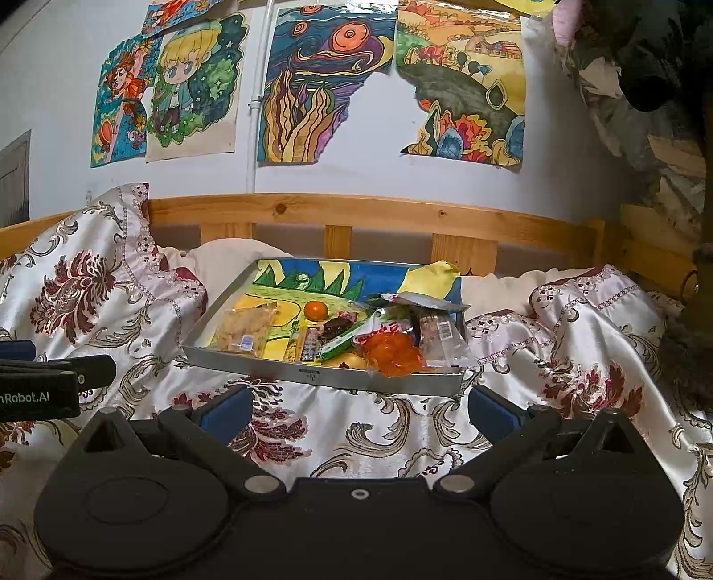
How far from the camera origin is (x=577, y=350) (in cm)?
31.5

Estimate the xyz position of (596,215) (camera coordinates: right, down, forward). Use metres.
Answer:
(0.495, -0.195, 0.554)

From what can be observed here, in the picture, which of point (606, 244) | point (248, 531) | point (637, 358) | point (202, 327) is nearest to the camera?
point (248, 531)

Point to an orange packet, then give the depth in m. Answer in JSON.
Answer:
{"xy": [392, 354], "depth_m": 0.361}

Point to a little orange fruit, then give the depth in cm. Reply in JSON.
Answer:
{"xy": [316, 310], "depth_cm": 46.4}

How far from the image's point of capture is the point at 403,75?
0.525 metres

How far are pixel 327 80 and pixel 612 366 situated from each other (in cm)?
66.3

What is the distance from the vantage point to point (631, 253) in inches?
17.75

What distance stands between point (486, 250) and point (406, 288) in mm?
164

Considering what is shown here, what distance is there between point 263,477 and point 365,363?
12.45 inches

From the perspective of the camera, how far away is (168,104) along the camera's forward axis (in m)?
0.576

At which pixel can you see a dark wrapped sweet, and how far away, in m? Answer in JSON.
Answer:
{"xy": [338, 325], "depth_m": 0.439}

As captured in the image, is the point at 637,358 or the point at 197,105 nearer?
the point at 637,358

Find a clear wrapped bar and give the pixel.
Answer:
(439, 334)

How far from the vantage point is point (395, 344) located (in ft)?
1.244

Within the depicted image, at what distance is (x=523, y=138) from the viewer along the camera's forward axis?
533 millimetres

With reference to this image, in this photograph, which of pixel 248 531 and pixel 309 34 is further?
pixel 309 34

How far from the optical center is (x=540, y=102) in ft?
1.634

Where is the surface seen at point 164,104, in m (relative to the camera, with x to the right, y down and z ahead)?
(-0.464, -0.480, 0.577)

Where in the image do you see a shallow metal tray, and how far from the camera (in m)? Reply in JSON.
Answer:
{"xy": [312, 374], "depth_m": 0.363}

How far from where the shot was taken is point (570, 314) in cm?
34.5

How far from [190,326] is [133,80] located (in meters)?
0.705
